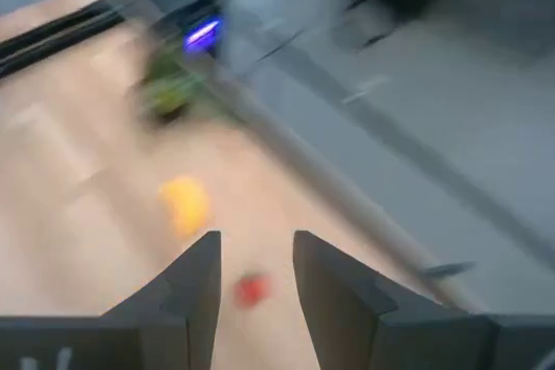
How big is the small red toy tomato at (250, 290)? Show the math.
Physical span: about 4.7 cm
Endpoints: (236, 290), (268, 290)
Span in pixels = 268 - 236 = 32 px
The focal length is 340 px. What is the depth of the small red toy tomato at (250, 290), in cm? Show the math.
Distance = focal length * physical span / span in pixels = 340 * 4.7 / 32 = 49.9 cm
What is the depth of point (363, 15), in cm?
221.0
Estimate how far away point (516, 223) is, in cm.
152.8
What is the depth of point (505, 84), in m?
1.97
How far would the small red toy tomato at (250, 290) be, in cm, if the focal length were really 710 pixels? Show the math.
Distance = focal length * physical span / span in pixels = 710 * 4.7 / 32 = 104.3 cm
